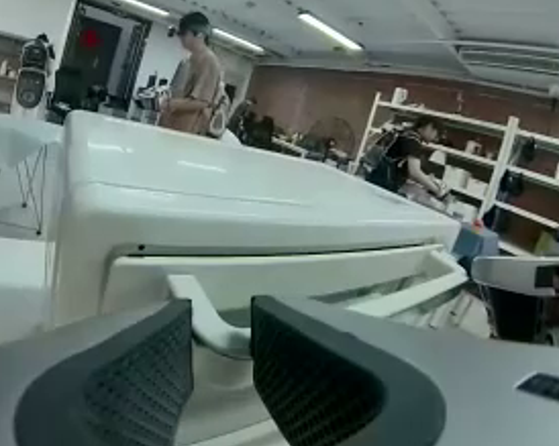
[request] Let me know the depth of the door near [382, 282]. Use centimeters. Format: JSON
[reply] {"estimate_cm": 26}
[request] ok so pixel [339, 72] and pixel [227, 225], which one is further away from the camera in this shot
Format: JSON
[reply] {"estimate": "pixel [339, 72]"}
[request] For pixel [60, 80] and pixel [292, 324], whose distance to the camera is larger? Format: JSON
[reply] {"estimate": "pixel [60, 80]"}
[request] Farther one, pixel [458, 151] or pixel [143, 200]? Format: JSON
[reply] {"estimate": "pixel [458, 151]"}
[request] Is the camera more than 900 cm away from pixel [407, 88]? Format: JSON
[reply] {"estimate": false}
[request] How far apart, point to point, are pixel [227, 225] and the door near [382, 282]? Use centimeters. Format: JSON
[reply] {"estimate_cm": 16}
